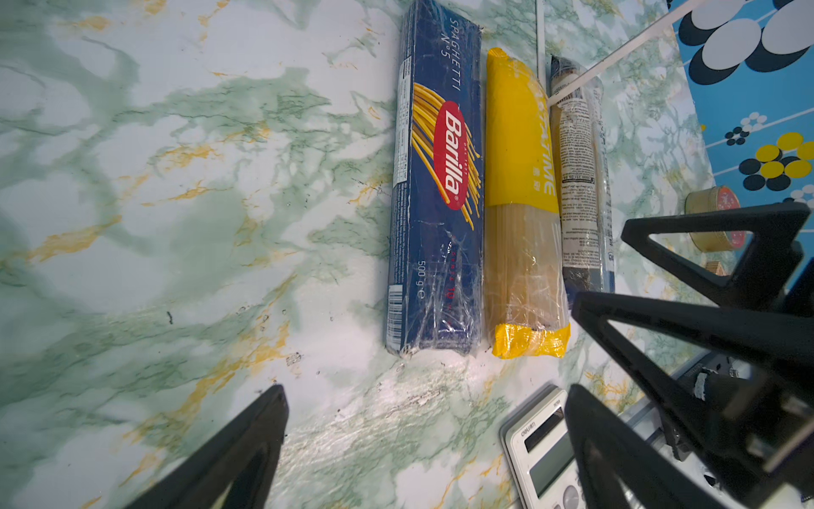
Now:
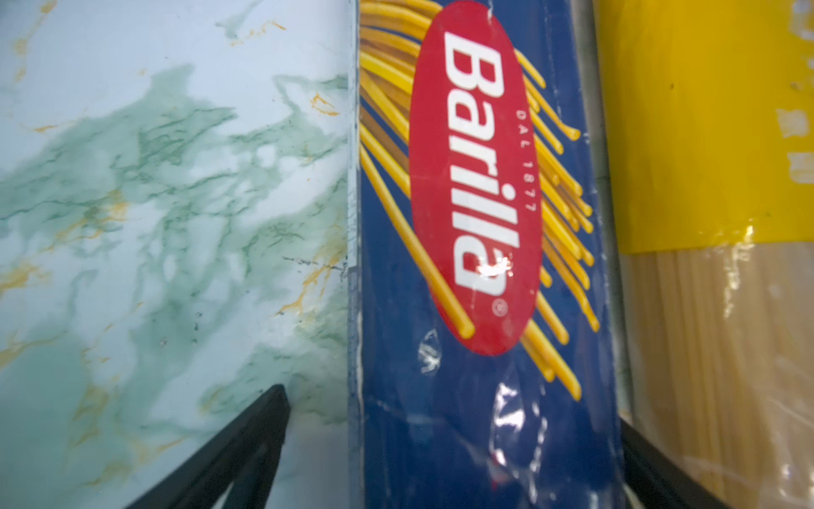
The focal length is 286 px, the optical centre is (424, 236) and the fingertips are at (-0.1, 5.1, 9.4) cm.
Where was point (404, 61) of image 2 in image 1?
[429, 114]
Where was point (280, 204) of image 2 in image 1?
[351, 153]
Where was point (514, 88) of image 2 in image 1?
[463, 135]
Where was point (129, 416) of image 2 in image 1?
[268, 236]
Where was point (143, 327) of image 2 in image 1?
[277, 194]
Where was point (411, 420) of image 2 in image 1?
[428, 224]
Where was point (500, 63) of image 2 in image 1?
[460, 125]
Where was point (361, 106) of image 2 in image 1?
[413, 124]
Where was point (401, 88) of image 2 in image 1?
[428, 123]
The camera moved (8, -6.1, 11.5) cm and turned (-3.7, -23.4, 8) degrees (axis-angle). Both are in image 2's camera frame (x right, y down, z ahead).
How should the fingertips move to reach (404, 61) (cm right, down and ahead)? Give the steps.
Match in image 1: (429, 114)
Lens distortion: small
With the camera's turn undone = (429, 114) rotated by (3.7, 23.4, -8) degrees = (534, 71)
Disparity in x = 534 − 404 = 130 px
Pixels from centre = 534 − 424 = 110 px
Depth = (focal length × move right − pixels from centre × move ahead) / disparity = (286 × 8 − 110 × 11.5) / 130 = (2288 − 1265) / 130 = 1023 / 130 = 7.9 cm
Right of the camera ≈ -0.6 cm
Down from the camera ≈ -4.5 cm
From the fingertips = (right, down, depth) − fingertips = (-0.6, -4.5, 7.9) − (-0.1, 5.1, 9.4) = (-0.5, -9.6, -1.5) cm
Between the fingers? no
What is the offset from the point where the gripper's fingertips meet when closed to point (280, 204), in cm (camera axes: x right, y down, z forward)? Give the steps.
Match in image 1: (351, 153)
Lens distortion: small
With the camera's turn undone = (351, 153) rotated by (3.7, 23.4, -8) degrees = (457, 138)
Disparity in x = 457 − 280 = 177 px
Pixels from centre = 457 − 424 = 33 px
Depth = (focal length × move right − pixels from centre × move ahead) / disparity = (286 × 8 − 33 × 11.5) / 177 = (2288 − 379.5) / 177 = 1908.5 / 177 = 10.8 cm
Right of the camera = (x − centre x) × depth / focal length = (280 − 424) × 10.8 / 286 = -5.4 cm
Down from the camera = (y − centre y) × depth / focal length = (204 − 236) × 10.8 / 286 = -1.2 cm
From the fingertips = (right, down, depth) − fingertips = (-5.4, -1.2, 10.8) − (-0.1, 5.1, 9.4) = (-5.3, -6.3, 1.4) cm
Between the fingers? no
